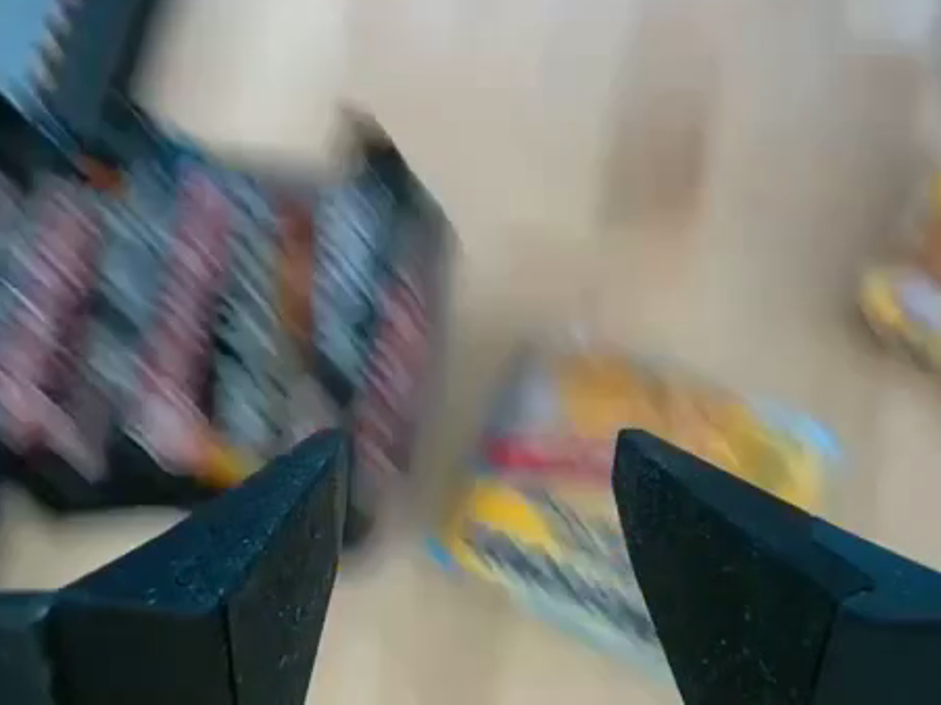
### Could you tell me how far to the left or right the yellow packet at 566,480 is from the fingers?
Right 0.050 m.

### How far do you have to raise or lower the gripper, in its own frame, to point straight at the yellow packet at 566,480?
Down 0.091 m.

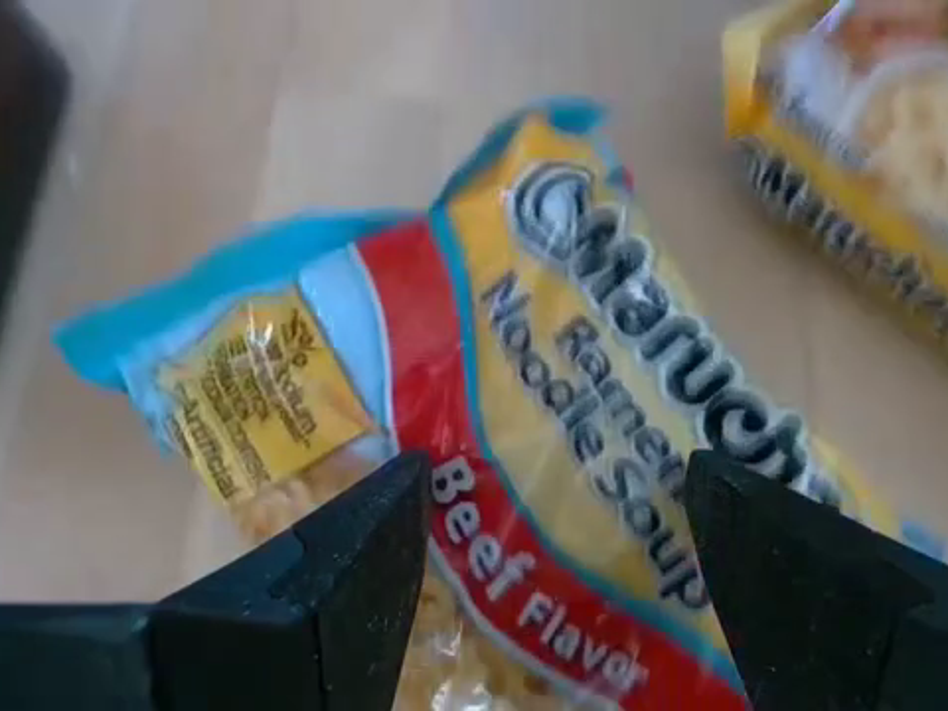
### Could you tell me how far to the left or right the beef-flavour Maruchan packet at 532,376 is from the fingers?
Left 0.004 m.

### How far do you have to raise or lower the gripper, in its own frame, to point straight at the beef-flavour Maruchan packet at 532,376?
Up 0.015 m.

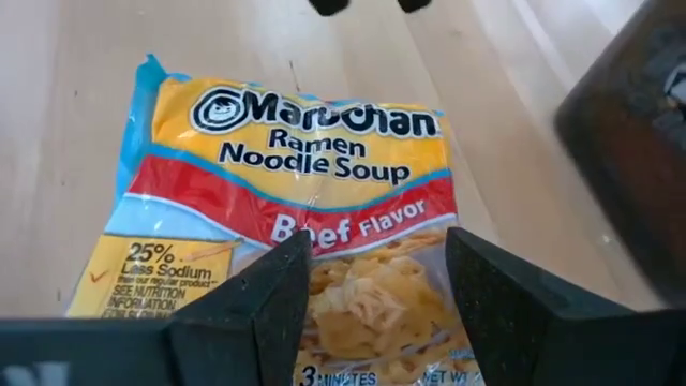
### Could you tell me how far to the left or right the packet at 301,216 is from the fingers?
Left 0.024 m.

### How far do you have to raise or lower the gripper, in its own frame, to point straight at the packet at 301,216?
Up 0.009 m.

